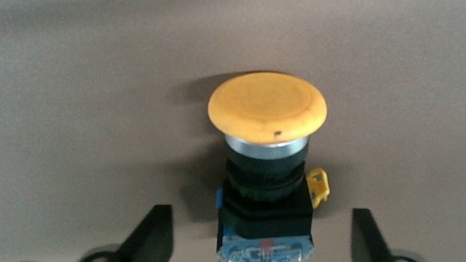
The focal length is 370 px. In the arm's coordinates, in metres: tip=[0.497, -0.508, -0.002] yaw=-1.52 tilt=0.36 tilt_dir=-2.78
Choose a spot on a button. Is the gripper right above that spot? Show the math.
Button: at (266, 180)
Going straight down, the gripper lands at: (261, 234)
Offset right in the image ≈ 0.002 m
Offset up in the image ≈ 0.045 m
Image right, in the arm's axes = (cos(yaw), sin(yaw)) = (cos(-1.52), sin(-1.52)) = (0.051, -0.999)
Image up, in the arm's axes = (-sin(yaw), cos(yaw)) = (0.999, 0.051)
Move = offset right × image right + offset up × image up = 0.002 × (0.051, -0.999) + 0.045 × (0.999, 0.051) = (0.045, 0.000) m
Goal = tip + move = (0.497, -0.508) + (0.045, 0.000) = (0.542, -0.508) m
Distance to move = √(0.045² + 0.000²) = 0.045 m
Lined up (within 0.02 m)? 0.045 ≥ 0.02, so no
